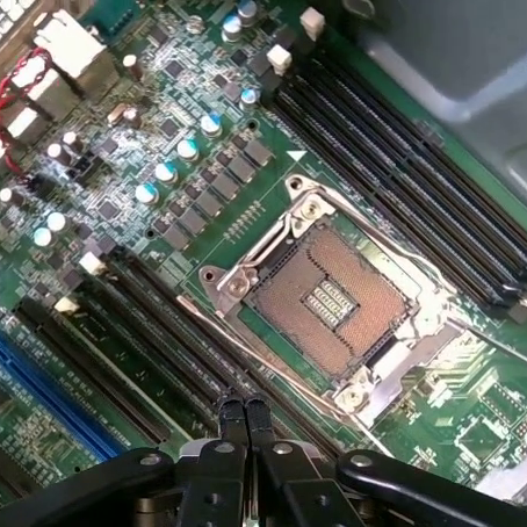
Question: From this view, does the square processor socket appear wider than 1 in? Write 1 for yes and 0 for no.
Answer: 1

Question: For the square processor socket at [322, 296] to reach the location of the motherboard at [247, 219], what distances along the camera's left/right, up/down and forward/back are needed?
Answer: 1.3 in to the left, 1.3 in up, 0.1 in forward

